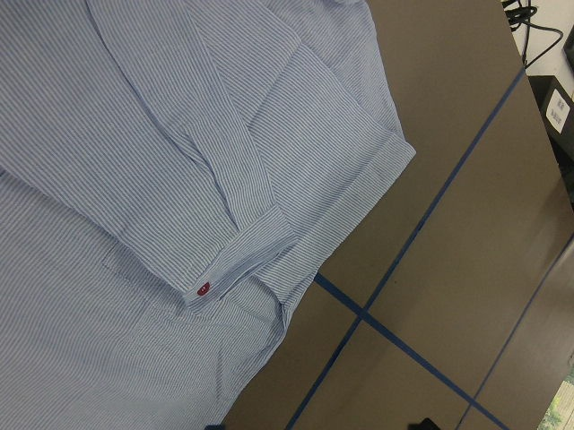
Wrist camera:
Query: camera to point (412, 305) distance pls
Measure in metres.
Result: Roughly 0.559 m.
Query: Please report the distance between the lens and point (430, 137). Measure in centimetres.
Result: Roughly 49.3 cm.
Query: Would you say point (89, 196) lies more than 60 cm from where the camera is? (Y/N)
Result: N.
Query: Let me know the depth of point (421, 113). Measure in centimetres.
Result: Roughly 47.2 cm.
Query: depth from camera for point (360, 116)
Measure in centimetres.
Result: Roughly 41.8 cm.
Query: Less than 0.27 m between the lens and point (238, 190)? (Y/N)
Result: N.
